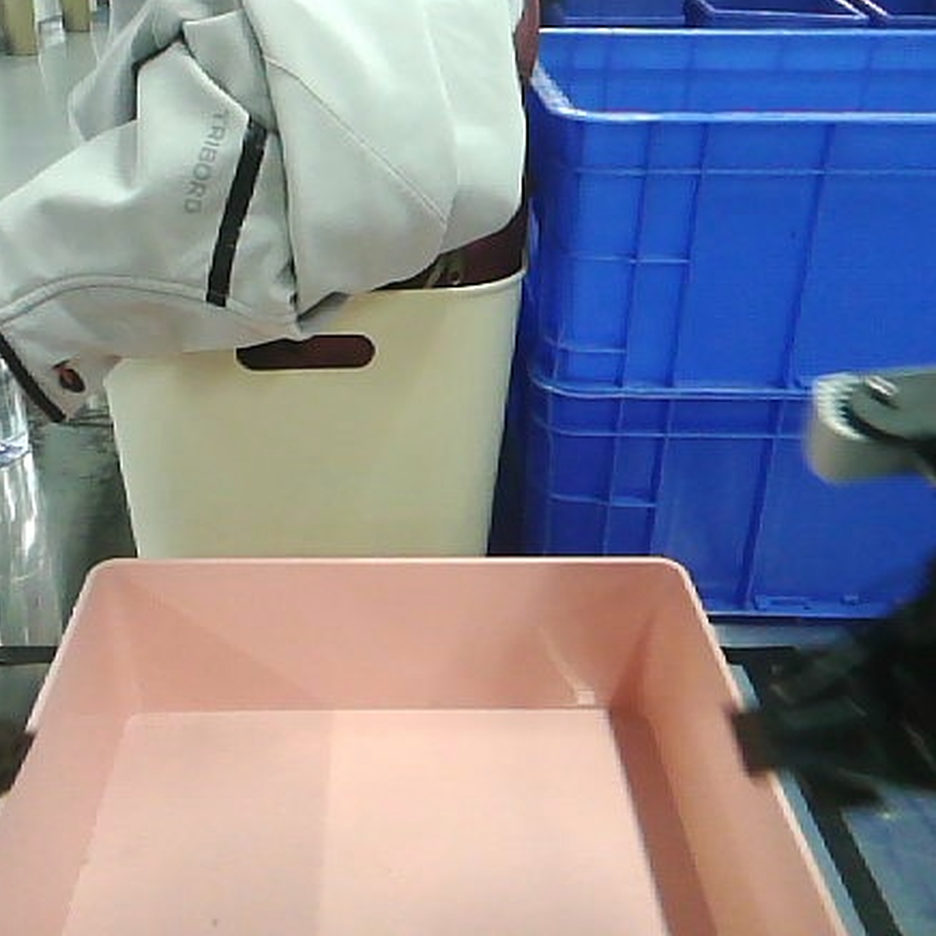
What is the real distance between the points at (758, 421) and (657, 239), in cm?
13.3
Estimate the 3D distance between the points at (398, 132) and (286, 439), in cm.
20.7
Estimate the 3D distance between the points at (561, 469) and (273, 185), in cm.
27.7
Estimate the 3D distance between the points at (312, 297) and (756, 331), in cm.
27.6
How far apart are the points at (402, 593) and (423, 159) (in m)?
0.235
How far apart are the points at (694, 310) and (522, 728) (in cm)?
25.7
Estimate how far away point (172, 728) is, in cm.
60.1
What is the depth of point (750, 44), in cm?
82.0
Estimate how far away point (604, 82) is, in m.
0.833
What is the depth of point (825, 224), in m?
0.580
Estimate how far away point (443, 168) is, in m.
0.490
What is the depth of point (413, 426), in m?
0.616
